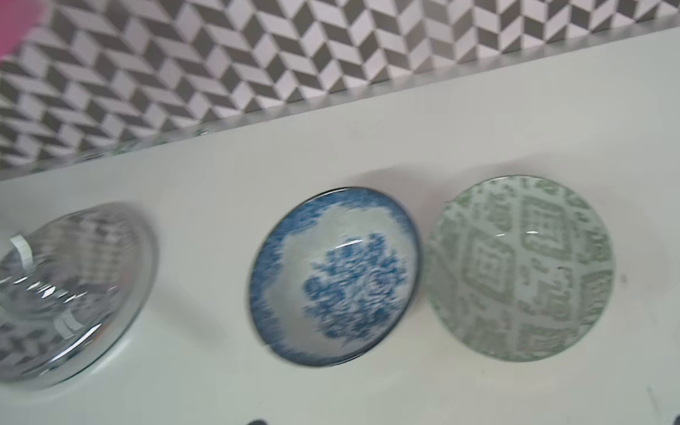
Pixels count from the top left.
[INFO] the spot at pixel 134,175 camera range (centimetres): 49.5
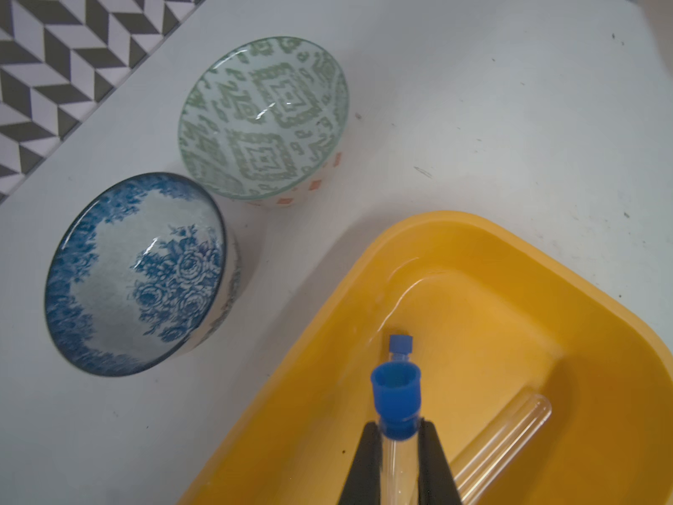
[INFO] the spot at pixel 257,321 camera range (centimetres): 21.7
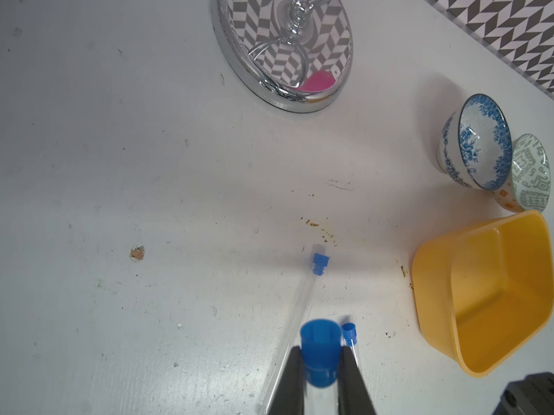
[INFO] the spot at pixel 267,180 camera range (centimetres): 24.9
